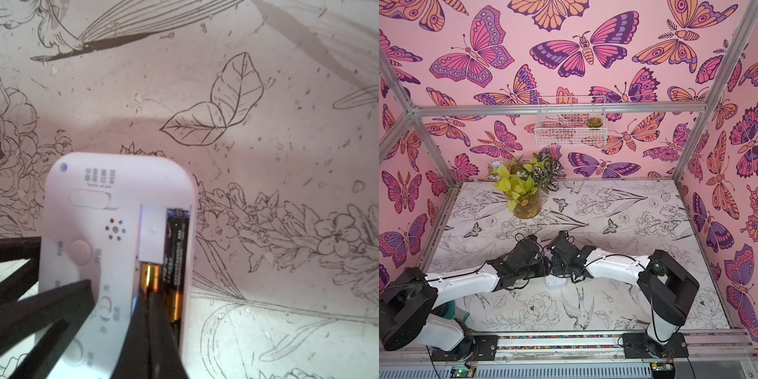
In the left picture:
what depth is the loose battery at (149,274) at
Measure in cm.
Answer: I'd say 9.4 centimeters.
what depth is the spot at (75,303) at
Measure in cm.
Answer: I'd say 8.1 centimeters.
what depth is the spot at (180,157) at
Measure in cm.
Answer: I'd say 13.9 centimeters.
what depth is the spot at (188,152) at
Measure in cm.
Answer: I'd say 13.9 centimeters.
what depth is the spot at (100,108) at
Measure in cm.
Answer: I'd say 14.1 centimeters.
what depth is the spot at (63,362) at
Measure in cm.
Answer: I'd say 9.5 centimeters.
